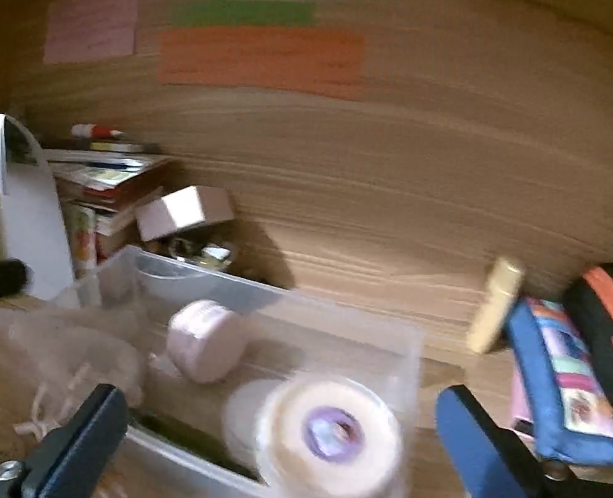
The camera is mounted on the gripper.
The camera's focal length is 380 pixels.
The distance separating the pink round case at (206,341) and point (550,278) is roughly 35.1 cm.
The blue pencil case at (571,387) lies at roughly 22.9 cm from the camera.
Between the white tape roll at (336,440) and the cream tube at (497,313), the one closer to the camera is the white tape roll.
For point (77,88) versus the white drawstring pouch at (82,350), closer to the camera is the white drawstring pouch at (82,350).
